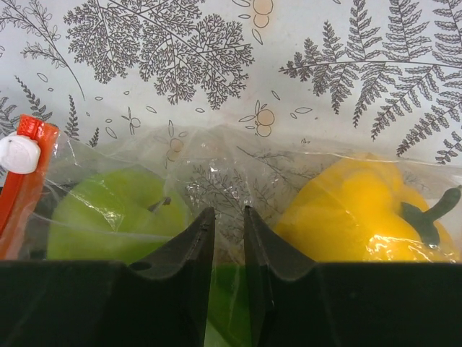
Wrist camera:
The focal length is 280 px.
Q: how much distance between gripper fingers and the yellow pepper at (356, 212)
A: approx. 64 mm
